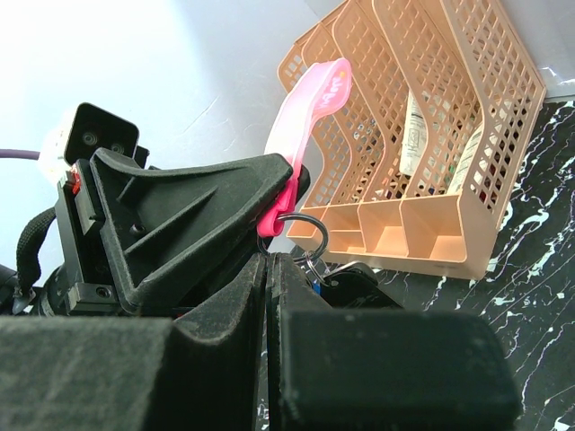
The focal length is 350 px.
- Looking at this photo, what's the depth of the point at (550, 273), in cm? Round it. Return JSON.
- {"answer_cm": 36}
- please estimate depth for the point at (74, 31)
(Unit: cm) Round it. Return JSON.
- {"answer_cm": 58}
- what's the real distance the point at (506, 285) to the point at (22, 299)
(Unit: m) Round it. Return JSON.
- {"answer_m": 0.43}
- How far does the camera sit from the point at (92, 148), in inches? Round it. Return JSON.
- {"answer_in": 9}
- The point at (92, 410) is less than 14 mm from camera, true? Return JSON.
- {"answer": false}
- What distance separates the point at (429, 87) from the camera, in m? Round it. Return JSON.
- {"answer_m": 0.50}
